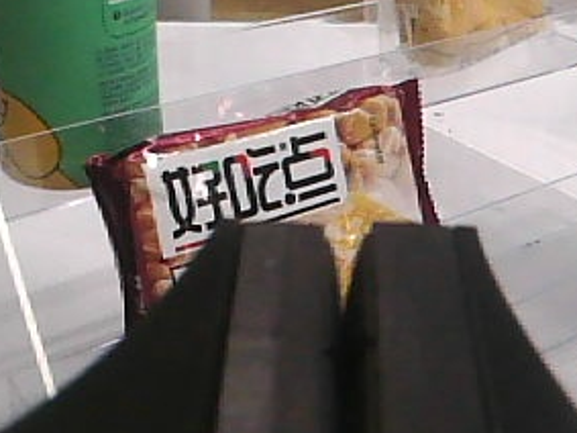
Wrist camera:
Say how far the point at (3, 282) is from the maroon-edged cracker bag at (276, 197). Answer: About 21.3cm.
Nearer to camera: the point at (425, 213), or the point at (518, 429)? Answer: The point at (518, 429).
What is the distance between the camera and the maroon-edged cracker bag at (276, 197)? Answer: About 38.0cm.
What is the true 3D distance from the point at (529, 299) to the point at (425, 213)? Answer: About 10.7cm.
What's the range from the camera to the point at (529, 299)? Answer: About 50.2cm.
